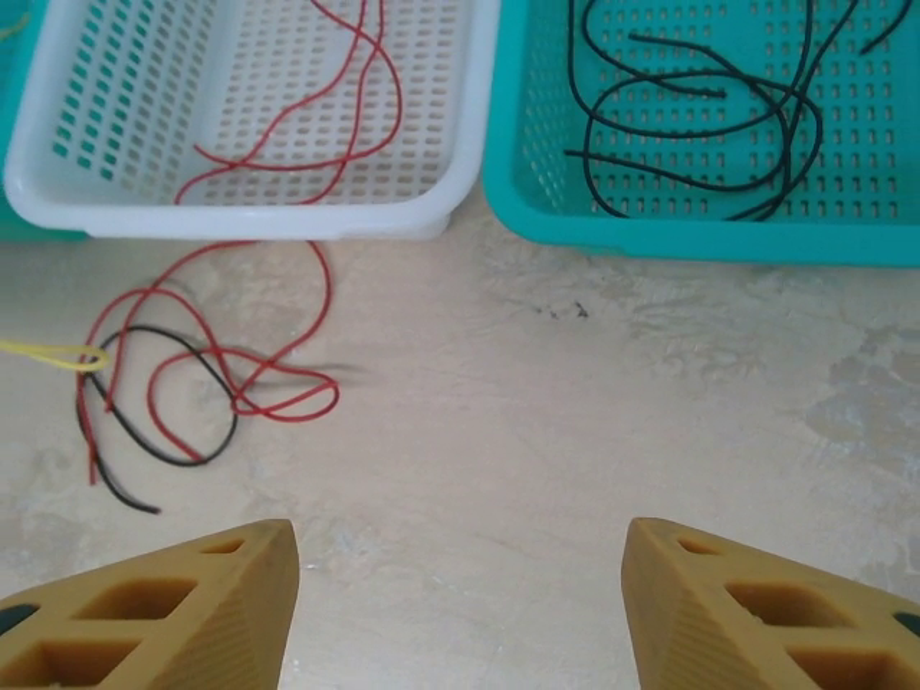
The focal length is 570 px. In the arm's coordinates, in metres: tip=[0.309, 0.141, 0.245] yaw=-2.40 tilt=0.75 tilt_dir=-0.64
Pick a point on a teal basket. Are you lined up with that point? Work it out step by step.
Teal basket: at (690, 237)
Where the gripper would land if it went straight down: (536, 512)
Gap right in the image ≈ 0.072 m
Gap up in the image ≈ 0.109 m
Image right, in the arm's axes = (cos(yaw), sin(yaw)) = (cos(-2.40), sin(-2.40)) = (-0.737, -0.675)
Image up, in the arm's axes = (-sin(yaw), cos(yaw)) = (0.675, -0.737)
Move = gap right × image right + gap up × image up = 0.072 × (-0.737, -0.675) + 0.109 × (0.675, -0.737) = (0.021, -0.129) m
Target = tip + move = (0.309, 0.141) + (0.021, -0.129) = (0.330, 0.012) m
Length of the move = √(0.021² + (-0.129)²) = 0.131 m
Lined up (within 0.02 m)? 0.131 ≥ 0.02, so no
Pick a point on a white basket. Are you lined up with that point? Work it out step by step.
White basket: at (230, 219)
Where the gripper would land if it went straight down: (536, 512)
Gap right in the image ≈ -0.136 m
Gap up in the image ≈ 0.136 m
Image right, in the arm's axes = (cos(yaw), sin(yaw)) = (cos(-2.40), sin(-2.40)) = (-0.737, -0.675)
Image up, in the arm's axes = (-sin(yaw), cos(yaw)) = (0.675, -0.737)
Move = gap right × image right + gap up × image up = -0.136 × (-0.737, -0.675) + 0.136 × (0.675, -0.737) = (0.192, -0.008) m
Target = tip + move = (0.309, 0.141) + (0.192, -0.008) = (0.501, 0.133) m
Length of the move = √(0.192² + (-0.008)²) = 0.192 m
Lined up (within 0.02 m)? 0.192 ≥ 0.02, so no
